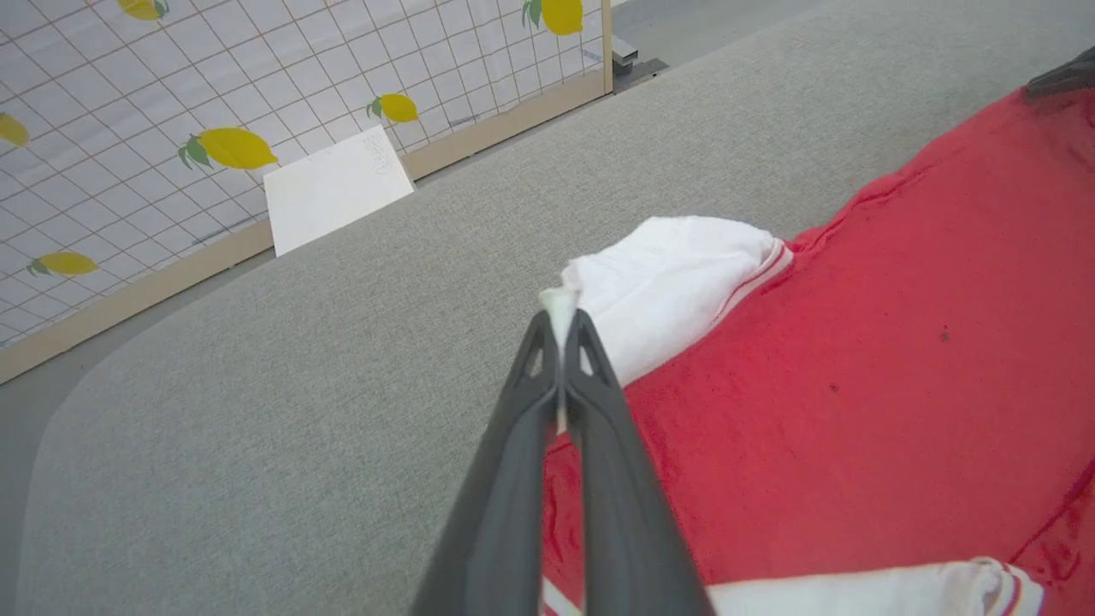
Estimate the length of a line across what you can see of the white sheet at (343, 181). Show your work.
Actual size ≈ 22.8 cm
Edges: (269, 216), (398, 156)
Size in pixels = √((398 − 269)² + (216 − 156)²) = 142 px
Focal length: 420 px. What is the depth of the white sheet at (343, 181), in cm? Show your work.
Depth = focal length × actual size / size in pixels = 420 × 22.8 / 142 = 67.4 cm
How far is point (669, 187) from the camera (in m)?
0.271
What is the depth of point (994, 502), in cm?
16.1
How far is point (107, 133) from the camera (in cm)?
55.8
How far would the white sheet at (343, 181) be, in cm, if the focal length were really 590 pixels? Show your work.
Depth = focal length × actual size / size in pixels = 590 × 22.8 / 142 = 94.7 cm
